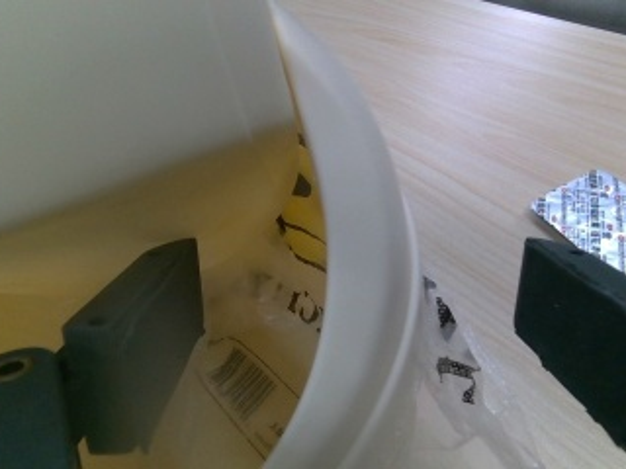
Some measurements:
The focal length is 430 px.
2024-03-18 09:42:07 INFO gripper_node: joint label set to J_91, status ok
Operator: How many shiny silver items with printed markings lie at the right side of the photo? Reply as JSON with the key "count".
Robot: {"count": 1}
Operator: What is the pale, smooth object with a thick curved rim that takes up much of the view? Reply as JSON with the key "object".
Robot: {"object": "container"}
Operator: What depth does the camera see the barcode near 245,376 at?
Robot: Around 21.6 cm.
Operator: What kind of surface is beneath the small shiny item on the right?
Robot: A light wood-grain surface
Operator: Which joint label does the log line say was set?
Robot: J_91
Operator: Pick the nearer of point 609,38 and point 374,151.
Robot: Point 374,151.
